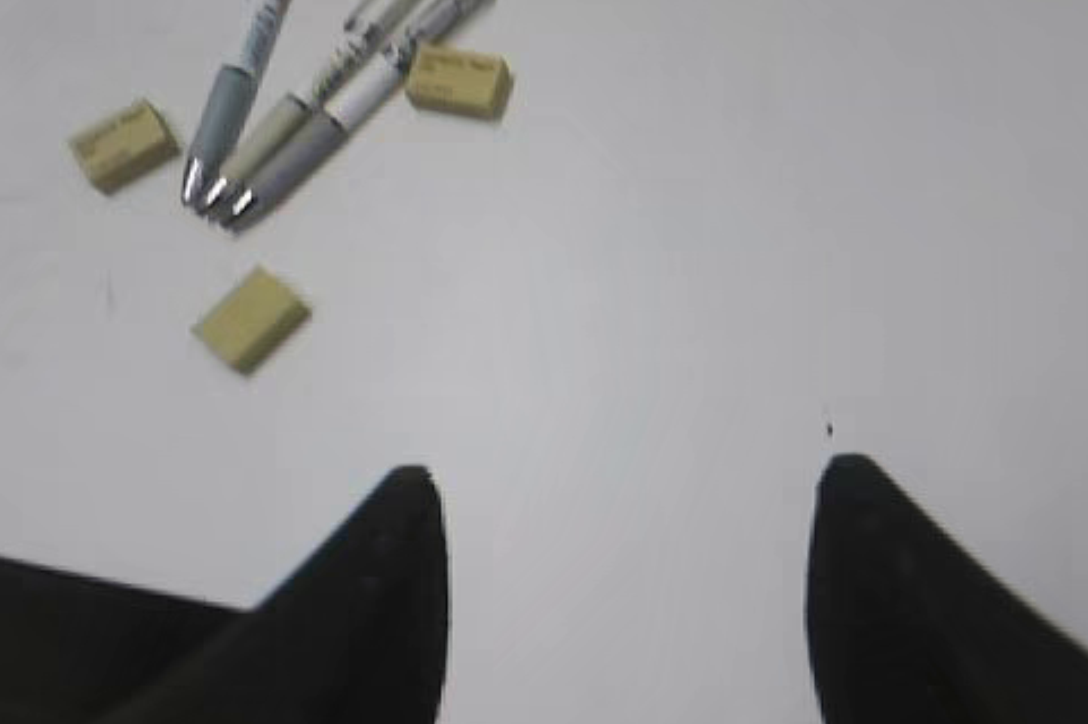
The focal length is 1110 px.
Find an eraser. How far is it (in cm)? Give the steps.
Position in the image: (258, 313)
Endpoints: (217, 355), (286, 286)
Span in pixels = sqrt((286 - 217)**2 + (355 - 286)**2) = 98 px
Physical span ~ 3.0 cm
Distance from the camera = focal length * physical span / span in pixels = 1110 * 3.0 / 98 = 34.0 cm
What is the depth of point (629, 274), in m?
0.368
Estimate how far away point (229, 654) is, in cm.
8.1
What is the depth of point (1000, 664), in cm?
8.0
